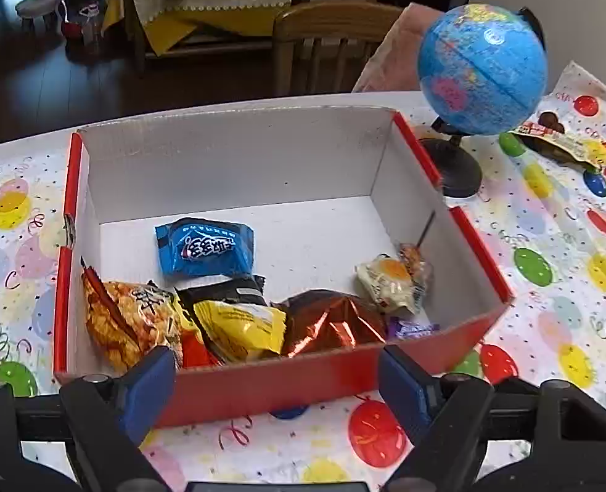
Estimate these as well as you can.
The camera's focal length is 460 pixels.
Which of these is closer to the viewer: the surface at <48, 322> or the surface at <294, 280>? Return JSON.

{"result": "surface at <48, 322>"}

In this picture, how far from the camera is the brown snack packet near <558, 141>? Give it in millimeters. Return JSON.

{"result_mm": 560}

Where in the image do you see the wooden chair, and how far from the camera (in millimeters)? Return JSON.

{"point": [337, 21], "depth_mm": 784}

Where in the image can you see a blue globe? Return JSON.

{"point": [481, 71]}

